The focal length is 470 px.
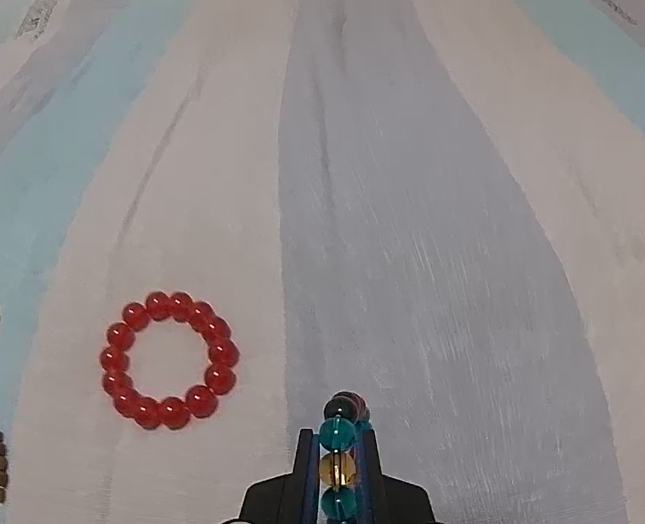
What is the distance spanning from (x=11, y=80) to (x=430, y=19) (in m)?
0.58

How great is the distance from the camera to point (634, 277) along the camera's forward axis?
0.733 feet

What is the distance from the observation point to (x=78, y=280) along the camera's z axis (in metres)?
0.26

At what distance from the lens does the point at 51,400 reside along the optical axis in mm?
206

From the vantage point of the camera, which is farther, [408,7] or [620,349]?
[408,7]

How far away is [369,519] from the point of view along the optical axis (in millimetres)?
75

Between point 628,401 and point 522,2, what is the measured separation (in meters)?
0.55

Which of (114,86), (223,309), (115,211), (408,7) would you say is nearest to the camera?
(223,309)

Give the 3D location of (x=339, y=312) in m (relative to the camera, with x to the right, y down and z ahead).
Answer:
(0.008, 0.024, 0.225)

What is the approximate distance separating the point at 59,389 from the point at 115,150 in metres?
0.21

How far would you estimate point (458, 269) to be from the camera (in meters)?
0.23

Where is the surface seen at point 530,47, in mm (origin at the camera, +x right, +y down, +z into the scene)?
(212, -234, 419)

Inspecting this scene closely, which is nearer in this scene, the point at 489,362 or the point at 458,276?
the point at 489,362

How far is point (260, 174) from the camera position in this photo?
0.30m

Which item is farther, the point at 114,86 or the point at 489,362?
the point at 114,86

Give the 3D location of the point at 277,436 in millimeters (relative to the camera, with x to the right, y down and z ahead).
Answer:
(-20, 74, 188)

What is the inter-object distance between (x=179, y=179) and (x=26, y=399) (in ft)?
0.57

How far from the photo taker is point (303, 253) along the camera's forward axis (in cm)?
25.0

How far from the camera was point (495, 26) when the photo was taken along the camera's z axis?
0.46 meters

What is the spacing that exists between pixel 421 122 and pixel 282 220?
13.5cm

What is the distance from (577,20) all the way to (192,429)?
0.62 meters

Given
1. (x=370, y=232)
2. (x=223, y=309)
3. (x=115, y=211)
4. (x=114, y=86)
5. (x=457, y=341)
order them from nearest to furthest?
(x=457, y=341) < (x=223, y=309) < (x=370, y=232) < (x=115, y=211) < (x=114, y=86)

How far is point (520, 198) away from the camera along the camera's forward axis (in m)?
0.27
